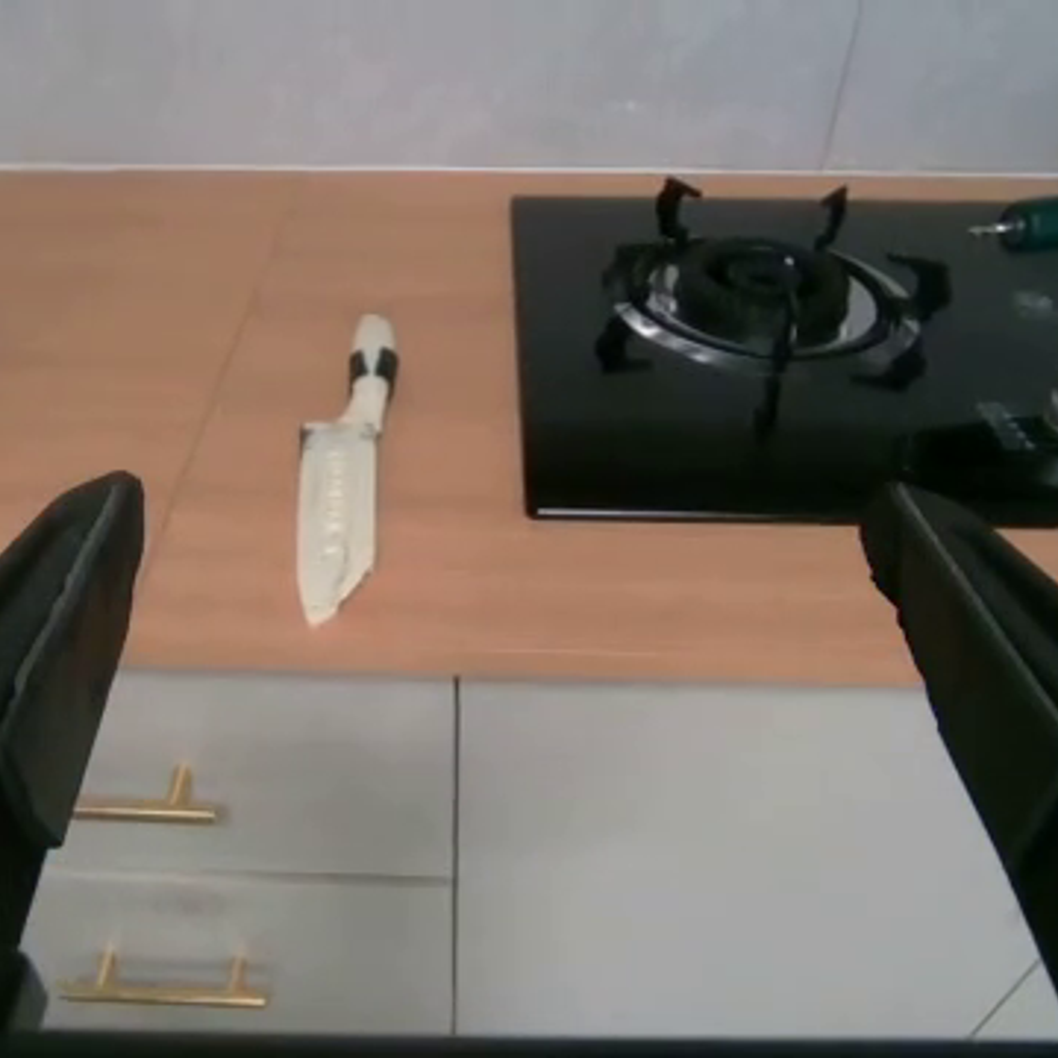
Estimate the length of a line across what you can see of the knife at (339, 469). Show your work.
True size ≈ 4.1 cm
Edges: (300, 465), (373, 473)
Size in the image = √((373 - 300)² + (473 - 465)²) = 73 px
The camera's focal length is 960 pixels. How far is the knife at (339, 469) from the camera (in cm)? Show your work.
Distance from the camera = focal length · true size / size in the image = 960 · 4.1 / 73 = 53.9 cm
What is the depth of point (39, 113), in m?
0.863
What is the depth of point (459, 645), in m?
0.439
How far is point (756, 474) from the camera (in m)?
0.524
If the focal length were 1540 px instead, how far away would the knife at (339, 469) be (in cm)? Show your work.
Distance from the camera = focal length · true size / size in the image = 1540 · 4.1 / 73 = 86.5 cm
